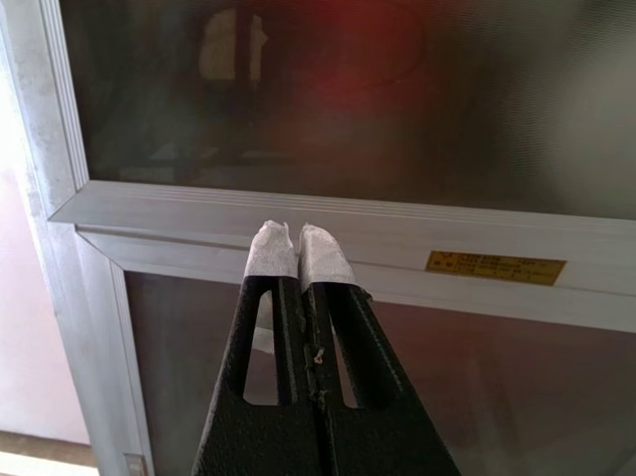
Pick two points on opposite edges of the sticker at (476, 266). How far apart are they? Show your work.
Real span ≈ 8.5 cm
Edge pixels: (428, 262), (559, 273)
Span in pixels = √((559 - 428)² + (273 - 262)²) = 131 px
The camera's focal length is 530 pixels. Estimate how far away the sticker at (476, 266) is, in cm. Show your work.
Distance = focal length × real span / span in pixels = 530 × 8.5 / 131 = 34.4 cm
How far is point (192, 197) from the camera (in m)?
0.37
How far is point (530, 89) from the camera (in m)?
0.29
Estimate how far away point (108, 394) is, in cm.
52.3
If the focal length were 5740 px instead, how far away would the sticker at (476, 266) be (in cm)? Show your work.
Distance = focal length × real span / span in pixels = 5740 × 8.5 / 131 = 372.4 cm
